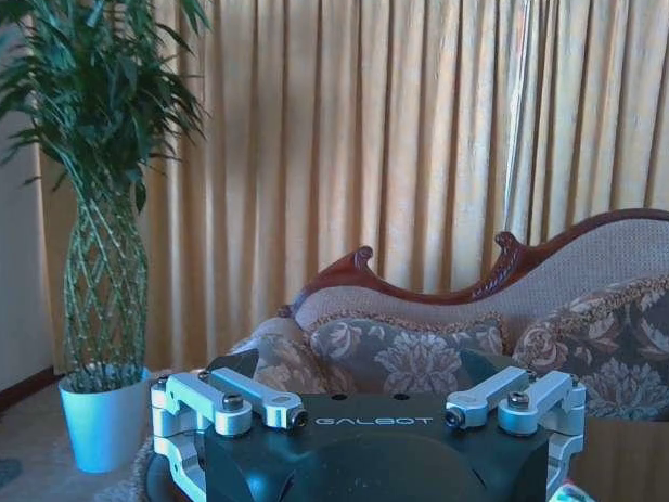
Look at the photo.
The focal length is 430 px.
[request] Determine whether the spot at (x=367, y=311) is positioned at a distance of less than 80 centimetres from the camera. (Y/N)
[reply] N.
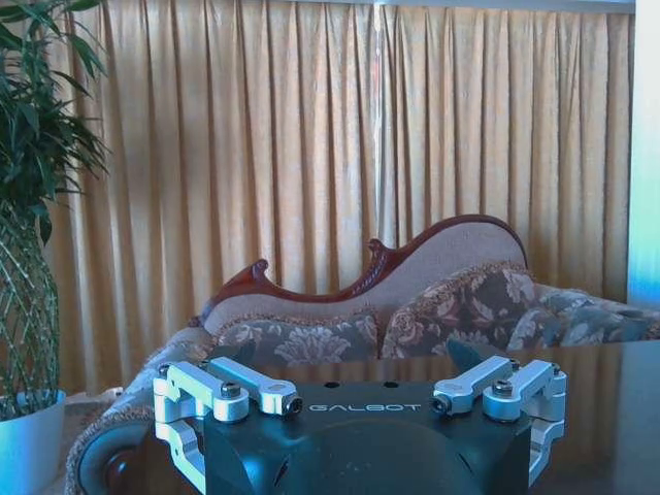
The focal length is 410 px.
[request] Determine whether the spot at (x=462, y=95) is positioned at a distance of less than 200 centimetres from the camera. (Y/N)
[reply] N.
